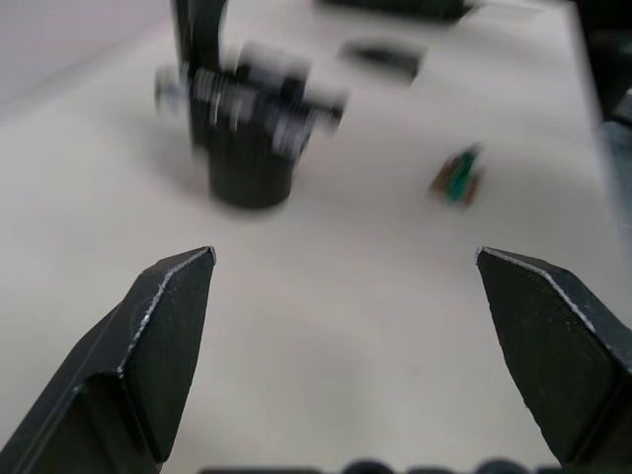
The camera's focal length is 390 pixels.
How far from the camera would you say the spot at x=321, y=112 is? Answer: 7.1 in
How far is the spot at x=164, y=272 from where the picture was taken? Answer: 2.9 in
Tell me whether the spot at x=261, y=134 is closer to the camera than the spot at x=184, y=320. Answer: no
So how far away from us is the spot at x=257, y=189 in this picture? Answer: 7.9 in
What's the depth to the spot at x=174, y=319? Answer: 2.9 in
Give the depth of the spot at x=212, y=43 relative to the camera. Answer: 6.8 in
